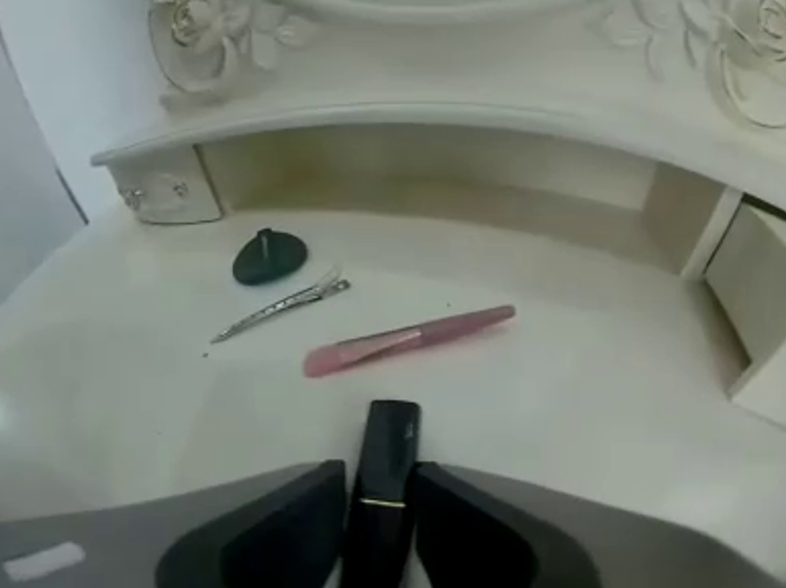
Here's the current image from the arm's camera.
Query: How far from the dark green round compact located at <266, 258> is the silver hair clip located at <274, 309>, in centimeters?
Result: Estimated: 4.1cm.
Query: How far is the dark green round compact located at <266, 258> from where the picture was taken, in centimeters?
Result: It's roughly 20.1cm from the lens.
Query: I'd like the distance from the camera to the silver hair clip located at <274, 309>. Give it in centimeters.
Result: It's 18.3cm away.
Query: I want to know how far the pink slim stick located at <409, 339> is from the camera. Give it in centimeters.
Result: Estimated at 15.3cm.
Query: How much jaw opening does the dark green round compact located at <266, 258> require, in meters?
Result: Around 0.053m, I'd say.
